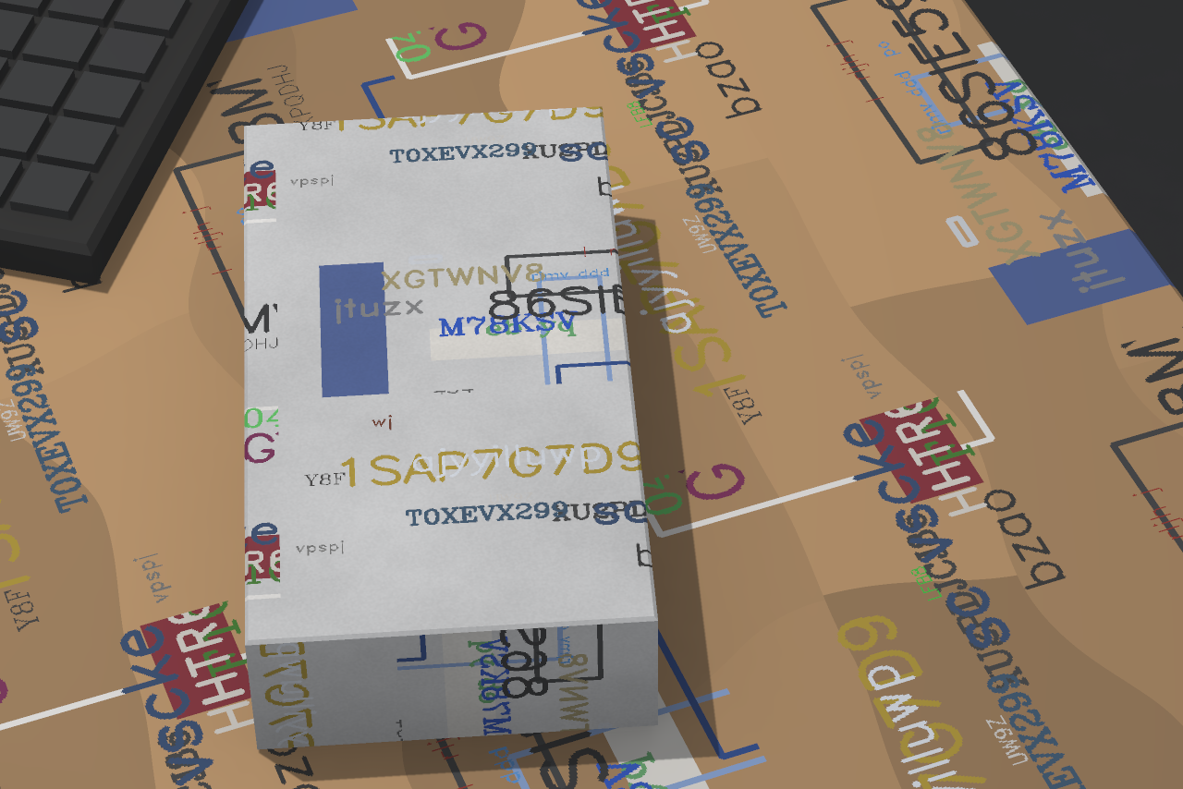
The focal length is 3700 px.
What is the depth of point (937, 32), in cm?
102.2
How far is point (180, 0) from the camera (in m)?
1.01
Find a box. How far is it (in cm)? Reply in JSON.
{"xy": [440, 433], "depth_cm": 86.1}
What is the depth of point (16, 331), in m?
0.94
